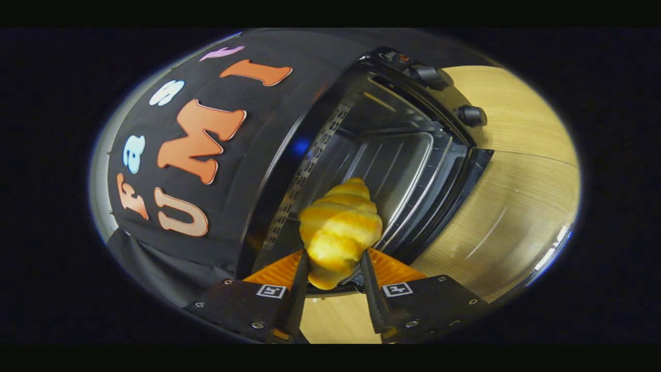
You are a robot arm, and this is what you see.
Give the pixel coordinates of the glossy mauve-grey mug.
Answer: This photo doesn't show any glossy mauve-grey mug.
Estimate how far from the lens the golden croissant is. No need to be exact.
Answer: 12 centimeters.
